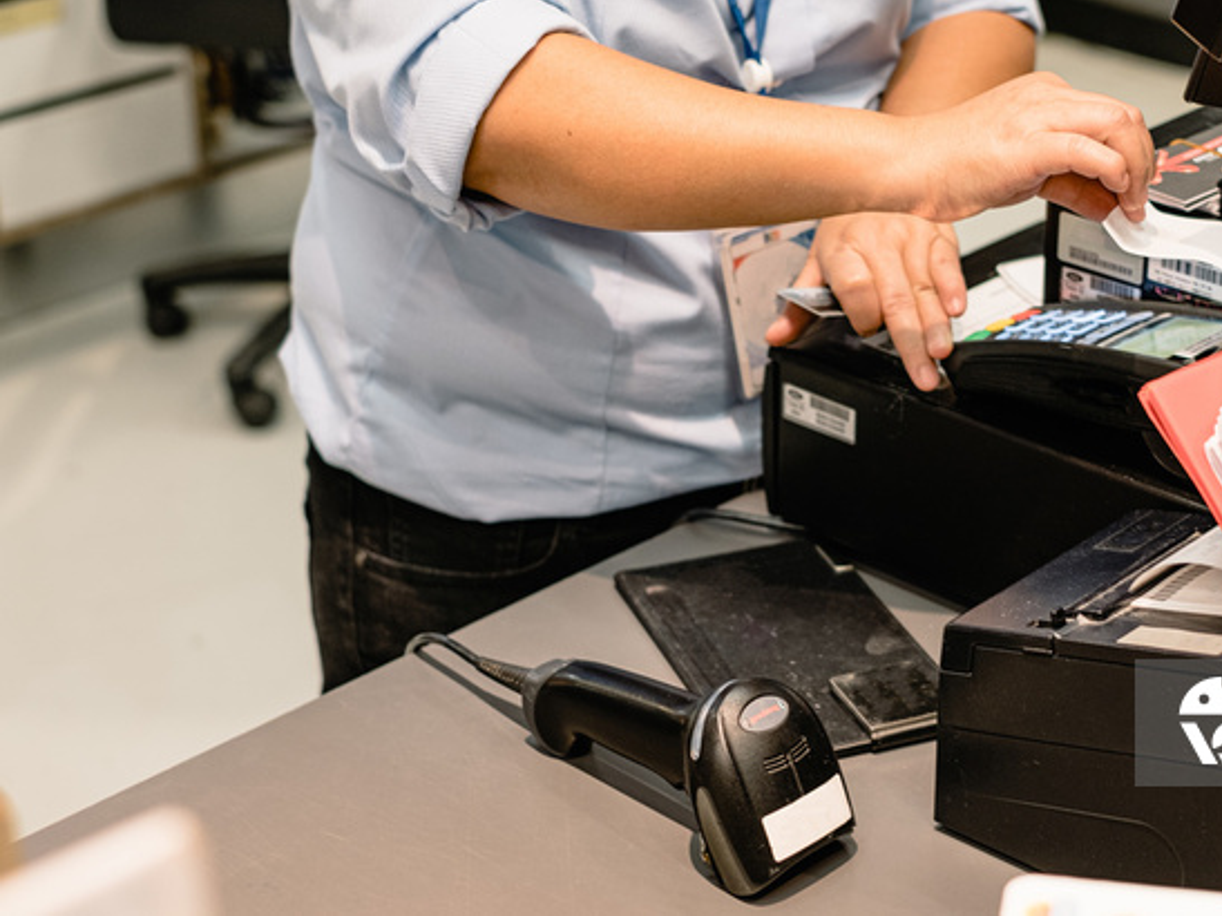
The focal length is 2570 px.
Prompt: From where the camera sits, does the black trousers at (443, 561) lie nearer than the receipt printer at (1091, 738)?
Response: nope

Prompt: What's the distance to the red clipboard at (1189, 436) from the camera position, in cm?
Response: ~118.9 centimetres

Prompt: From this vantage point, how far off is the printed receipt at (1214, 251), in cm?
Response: ~136.9 centimetres

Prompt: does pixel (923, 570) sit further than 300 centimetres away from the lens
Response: nope

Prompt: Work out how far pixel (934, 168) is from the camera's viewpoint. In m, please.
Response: ~1.367 metres

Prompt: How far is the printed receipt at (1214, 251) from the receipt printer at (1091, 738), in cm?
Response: ~28.9 centimetres

